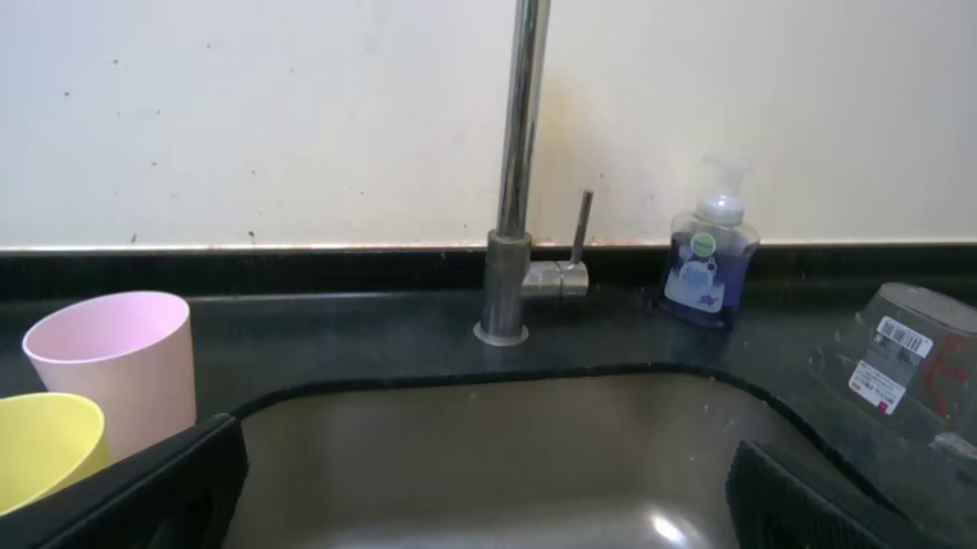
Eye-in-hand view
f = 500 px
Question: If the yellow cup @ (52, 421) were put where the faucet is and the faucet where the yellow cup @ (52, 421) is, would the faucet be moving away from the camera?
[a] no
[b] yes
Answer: [a] no

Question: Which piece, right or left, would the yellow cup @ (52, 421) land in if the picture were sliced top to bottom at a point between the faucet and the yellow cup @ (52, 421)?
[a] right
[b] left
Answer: [b] left

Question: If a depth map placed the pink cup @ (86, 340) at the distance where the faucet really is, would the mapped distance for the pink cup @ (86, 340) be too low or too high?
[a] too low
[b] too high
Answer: [b] too high

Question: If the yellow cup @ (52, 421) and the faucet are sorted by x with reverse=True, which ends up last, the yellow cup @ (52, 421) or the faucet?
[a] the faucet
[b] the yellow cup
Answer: [b] the yellow cup

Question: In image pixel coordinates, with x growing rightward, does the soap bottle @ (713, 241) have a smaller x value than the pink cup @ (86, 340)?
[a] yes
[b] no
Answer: [b] no

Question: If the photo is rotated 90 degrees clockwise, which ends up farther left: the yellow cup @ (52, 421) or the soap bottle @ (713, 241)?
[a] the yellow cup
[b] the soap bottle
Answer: [a] the yellow cup

